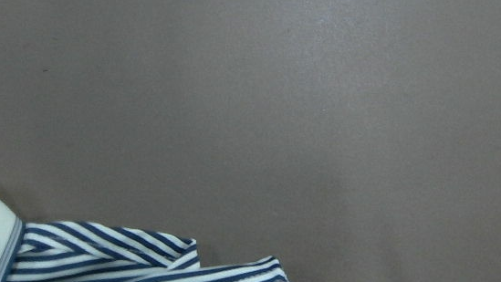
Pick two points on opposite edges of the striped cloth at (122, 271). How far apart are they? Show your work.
Physical span ≈ 14.2 cm
Endpoints: (10, 271), (282, 271)
Span in the image = 282 − 10 = 272 px
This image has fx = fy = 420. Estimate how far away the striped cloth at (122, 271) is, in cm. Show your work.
Distance from the camera = focal length × physical span / span in the image = 420 × 14.2 / 272 = 21.9 cm
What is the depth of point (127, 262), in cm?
22.5
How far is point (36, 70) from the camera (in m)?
0.26
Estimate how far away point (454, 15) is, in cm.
28.1
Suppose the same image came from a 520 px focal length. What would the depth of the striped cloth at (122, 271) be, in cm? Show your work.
Distance from the camera = focal length × physical span / span in the image = 520 × 14.2 / 272 = 27.1 cm
